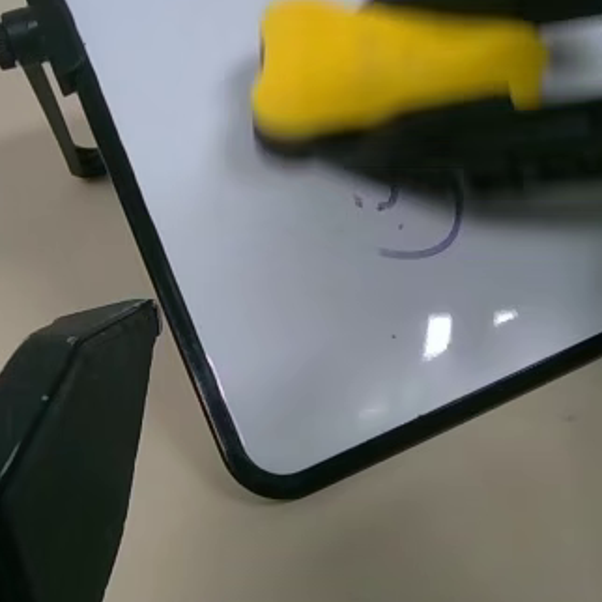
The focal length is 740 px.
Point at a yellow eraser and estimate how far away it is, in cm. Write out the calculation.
Location: (346, 68)
Endpoints: (262, 67), (544, 67)
Apparent size = 544 - 262 = 282 px
Real size ≈ 6.9 cm
Depth = focal length · real size / apparent size = 740 · 6.9 / 282 = 18.1 cm
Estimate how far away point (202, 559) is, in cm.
15.2
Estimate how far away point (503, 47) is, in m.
0.18
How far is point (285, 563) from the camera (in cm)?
15.0
